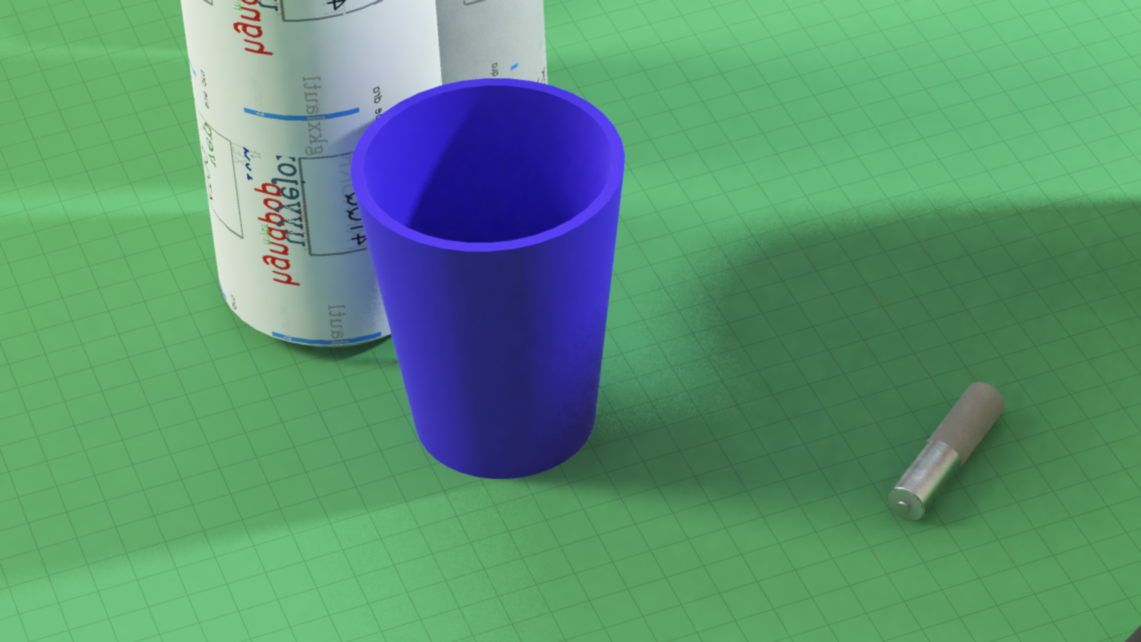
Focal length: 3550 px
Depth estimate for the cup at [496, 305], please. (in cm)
83.6
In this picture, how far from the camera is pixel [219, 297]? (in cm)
94.0
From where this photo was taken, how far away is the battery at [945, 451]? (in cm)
87.2
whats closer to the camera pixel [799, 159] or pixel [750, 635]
pixel [750, 635]
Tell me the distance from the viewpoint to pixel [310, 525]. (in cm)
87.5
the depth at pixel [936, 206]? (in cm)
95.7
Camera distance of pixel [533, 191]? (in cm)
88.4
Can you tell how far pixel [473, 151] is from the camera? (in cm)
87.9
